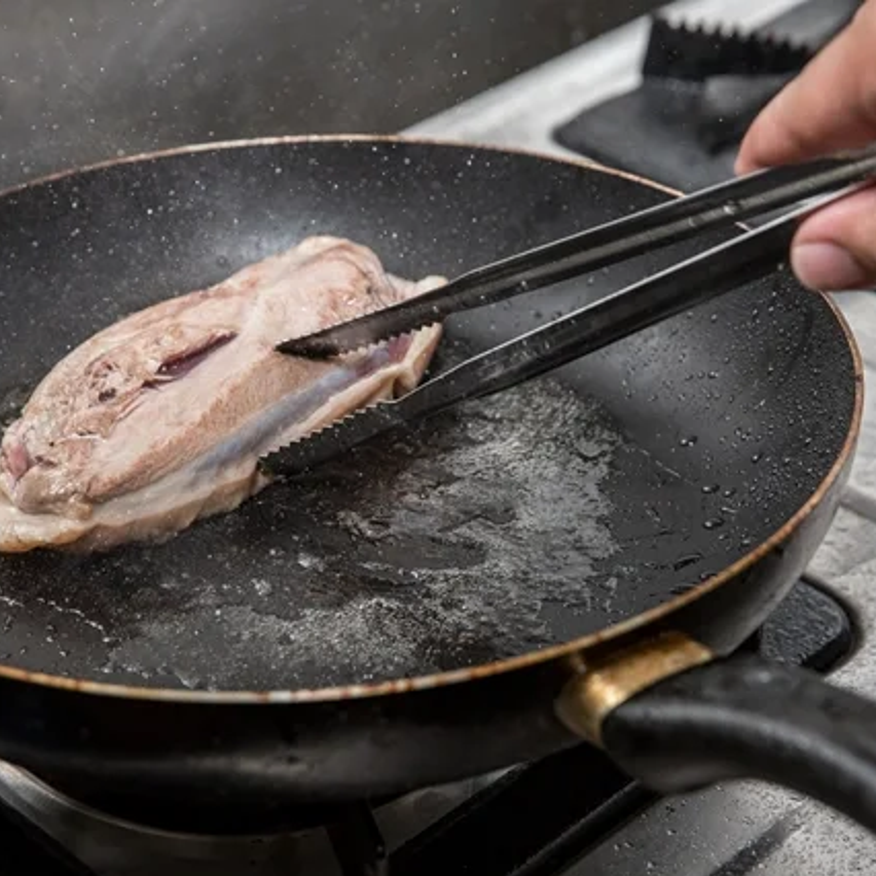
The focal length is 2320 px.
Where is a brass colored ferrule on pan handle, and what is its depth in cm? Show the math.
Pixel: (624, 681)
Edge pixels: (558, 716), (694, 640)
Apparent span = sqrt((694 - 558)^2 + (716 - 640)^2) = 156 px
Actual span ≈ 3.7 cm
Depth = focal length * actual span / apparent span = 2320 * 3.7 / 156 = 55.0 cm
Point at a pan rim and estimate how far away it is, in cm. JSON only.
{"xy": [274, 694], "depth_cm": 53.9}
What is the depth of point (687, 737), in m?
0.528
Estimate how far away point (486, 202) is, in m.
0.805
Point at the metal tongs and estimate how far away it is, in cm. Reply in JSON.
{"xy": [611, 307], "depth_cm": 63.4}
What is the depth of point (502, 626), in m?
0.647
